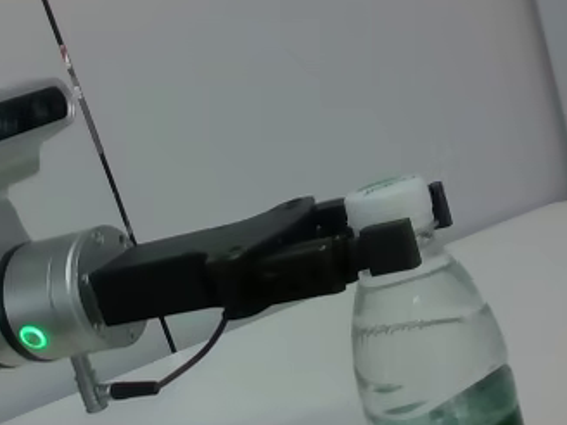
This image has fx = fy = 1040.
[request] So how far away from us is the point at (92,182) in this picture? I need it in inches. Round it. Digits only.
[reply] 31
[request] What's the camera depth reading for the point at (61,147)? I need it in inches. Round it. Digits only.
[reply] 31
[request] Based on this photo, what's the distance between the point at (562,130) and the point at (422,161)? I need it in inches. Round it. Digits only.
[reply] 5
